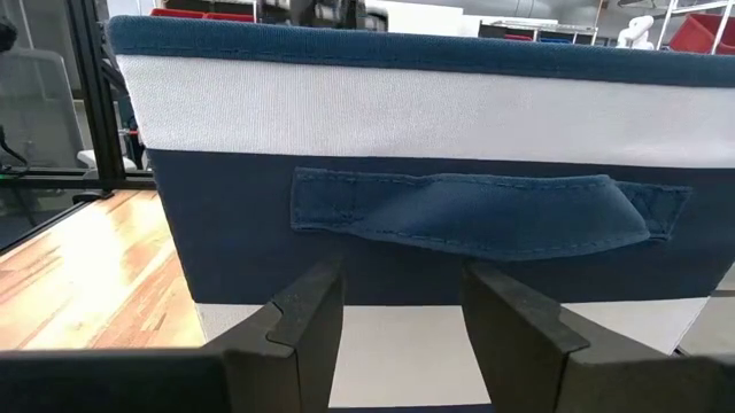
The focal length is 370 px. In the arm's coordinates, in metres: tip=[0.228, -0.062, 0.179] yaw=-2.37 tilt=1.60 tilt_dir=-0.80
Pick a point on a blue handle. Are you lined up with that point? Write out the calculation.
Blue handle: pixel (488, 213)
Where the gripper would land if it went straight down: (404, 270)
Gap right in the picture ≈ 0.024 m
Gap up in the picture ≈ 0.005 m
Picture right, in the arm's axes = (cos(yaw), sin(yaw)) = (cos(-2.37), sin(-2.37)) = (-0.717, -0.697)
Picture up, in the arm's axes = (-sin(yaw), cos(yaw)) = (0.697, -0.717)
Move = gap right × picture right + gap up × picture up = 0.024 × (-0.717, -0.697) + 0.005 × (0.697, -0.717) = (-0.014, -0.020) m
New position = tip + move = (0.228, -0.062) + (-0.014, -0.020) = (0.214, -0.082) m
Length of the move = √((-0.014)² + (-0.020)²) = 0.024 m
Lined up (within 0.02 m)? 0.024 ≥ 0.02, so no
